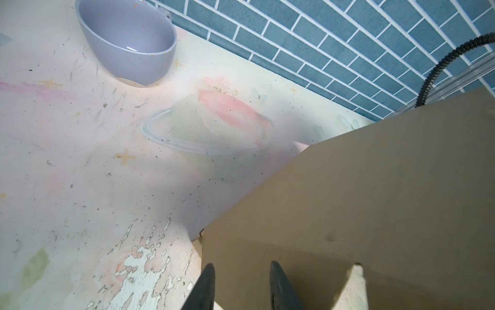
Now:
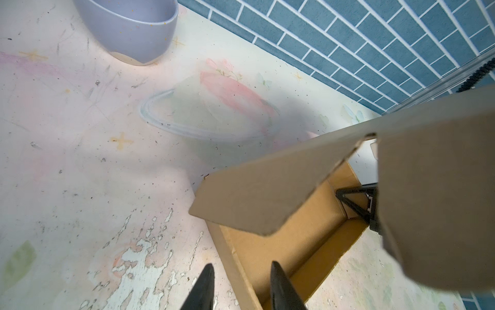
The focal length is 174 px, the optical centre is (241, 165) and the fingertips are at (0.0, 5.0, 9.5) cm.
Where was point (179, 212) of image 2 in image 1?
[176, 221]
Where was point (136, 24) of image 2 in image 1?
[139, 55]
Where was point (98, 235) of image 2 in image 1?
[103, 243]
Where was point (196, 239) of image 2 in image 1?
[192, 246]
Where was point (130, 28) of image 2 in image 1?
[133, 58]
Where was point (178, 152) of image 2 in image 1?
[176, 166]
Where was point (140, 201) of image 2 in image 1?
[141, 211]
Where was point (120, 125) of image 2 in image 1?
[124, 142]
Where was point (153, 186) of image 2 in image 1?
[153, 197]
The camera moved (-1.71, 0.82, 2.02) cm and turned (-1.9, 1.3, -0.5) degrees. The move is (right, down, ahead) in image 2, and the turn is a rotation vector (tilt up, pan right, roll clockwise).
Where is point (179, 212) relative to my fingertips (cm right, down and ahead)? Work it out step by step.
Same point in image 1: (176, 221)
Lens distortion: small
Without the rotation = (176, 221) rotated by (1.9, -1.3, 0.5) degrees = (172, 215)
Disparity in x = 172 - 179 = -7 px, too small to triangulate
Depth ~ 21.8 cm
Right of the camera ~ -7.8 cm
Down from the camera ~ 5.5 cm
Offset = (right, down, depth) - fingertips = (-7.8, 5.5, 21.8) - (0.0, 5.0, 9.5) = (-7.8, 0.5, 12.3) cm
Would the fingertips close on that exact spot? no
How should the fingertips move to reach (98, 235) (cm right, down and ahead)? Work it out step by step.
Same point in image 1: (103, 243)
Lens distortion: small
Without the rotation = (103, 243) rotated by (1.9, -1.3, 0.5) degrees = (98, 236)
Disparity in y = 236 - 235 = 1 px, too small to triangulate
Depth ~ 17.5 cm
Right of the camera ~ -14.5 cm
Down from the camera ~ 6.5 cm
Offset = (right, down, depth) - fingertips = (-14.5, 6.5, 17.5) - (0.0, 5.0, 9.5) = (-14.5, 1.5, 8.0) cm
Would the fingertips close on that exact spot? no
